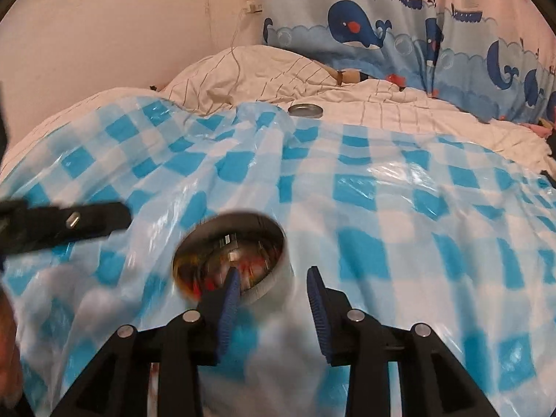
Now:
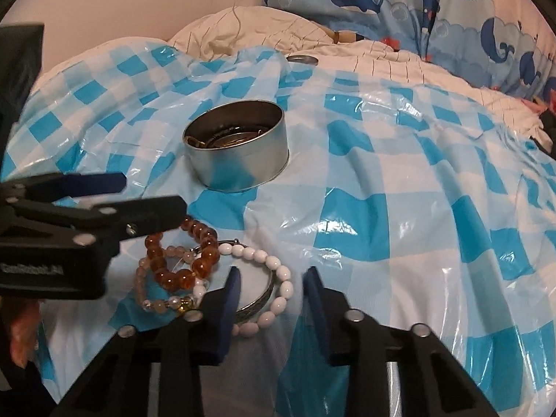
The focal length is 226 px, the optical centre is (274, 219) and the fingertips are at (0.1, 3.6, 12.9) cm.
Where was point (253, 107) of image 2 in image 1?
[250, 217]
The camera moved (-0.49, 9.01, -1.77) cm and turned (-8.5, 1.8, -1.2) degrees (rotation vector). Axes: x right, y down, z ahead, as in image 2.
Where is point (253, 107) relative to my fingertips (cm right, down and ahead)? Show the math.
In image 1: (250, 217)
Lens distortion: too large to triangulate
Estimated depth ~ 22.5 cm
Right of the camera ~ -2.3 cm
Down from the camera ~ -12.3 cm
From the fingertips = (right, down, depth) - fingertips = (-2.3, -12.3, 22.5) - (0.1, 3.6, 12.9) = (-2.4, -15.9, 9.6) cm
Would the fingertips close on that exact spot? no
